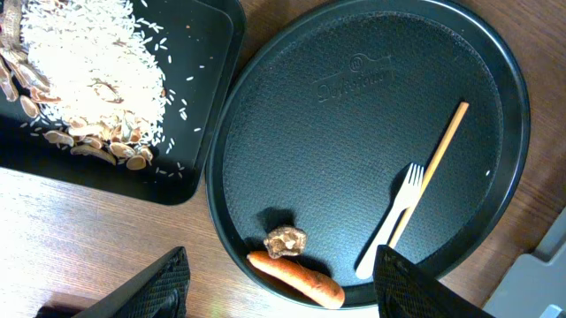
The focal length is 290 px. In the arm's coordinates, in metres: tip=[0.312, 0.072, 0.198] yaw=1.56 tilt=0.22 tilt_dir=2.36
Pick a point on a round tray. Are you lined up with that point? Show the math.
Round tray: pixel (355, 85)
Where the gripper would land: (252, 132)
Error right in the picture ≈ 0.105 m
Error up in the picture ≈ 0.047 m
Picture right, in the arm's axes = (cos(yaw), sin(yaw)) = (cos(1.56), sin(1.56)) = (0.011, 1.000)
Picture up, in the arm's axes = (-sin(yaw), cos(yaw)) = (-1.000, 0.011)
Move = error right × picture right + error up × picture up = 0.105 × (0.011, 1.000) + 0.047 × (-1.000, 0.011) = (-0.046, 0.106) m
Target = tip + move = (0.312, 0.072) + (-0.046, 0.106) = (0.266, 0.178) m
Distance to move = √((-0.046)² + 0.106²) = 0.116 m
Lined up (within 0.02 m)? 0.116 ≥ 0.02, so no
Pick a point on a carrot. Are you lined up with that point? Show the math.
Carrot: pixel (309, 282)
Where the gripper would land: (252, 132)
Error right in the picture ≈ 0.063 m
Error up in the picture ≈ -0.173 m
Picture right, in the arm's axes = (cos(yaw), sin(yaw)) = (cos(1.56), sin(1.56)) = (0.011, 1.000)
Picture up, in the arm's axes = (-sin(yaw), cos(yaw)) = (-1.000, 0.011)
Move = error right × picture right + error up × picture up = 0.063 × (0.011, 1.000) + (-0.173) × (-1.000, 0.011) = (0.174, 0.061) m
Target = tip + move = (0.312, 0.072) + (0.174, 0.061) = (0.486, 0.133) m
Distance to move = √(0.174² + 0.061²) = 0.184 m
Lined up (within 0.02 m)? 0.184 ≥ 0.02, so no
